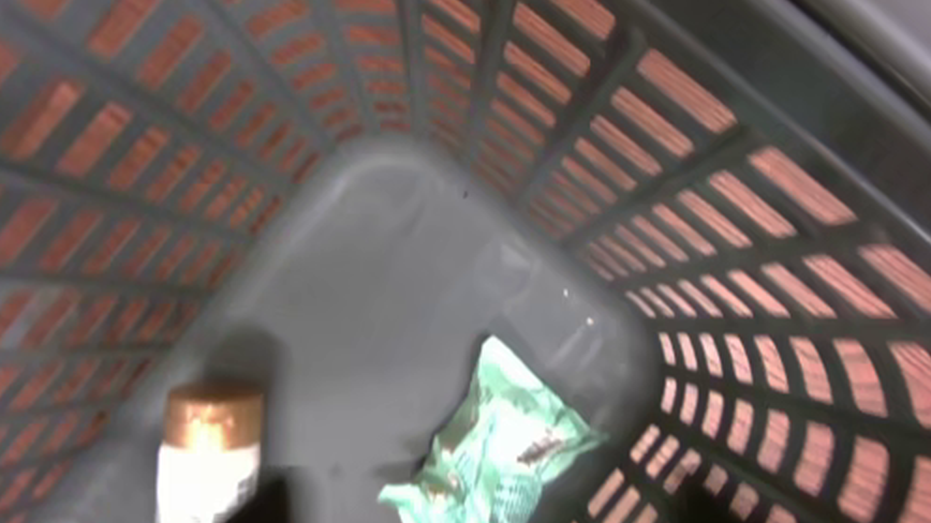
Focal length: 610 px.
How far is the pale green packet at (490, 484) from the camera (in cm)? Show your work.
True size ≈ 6.7 cm
Opposite edges: (433, 443), (530, 513)
Size in pixels = √((530 − 433)² + (513 − 443)²) = 120 px
Depth = focal length × true size / size in pixels = 610 × 6.7 / 120 = 34.1 cm
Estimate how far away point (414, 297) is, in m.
0.34
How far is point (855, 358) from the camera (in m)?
0.18
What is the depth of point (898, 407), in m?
0.17
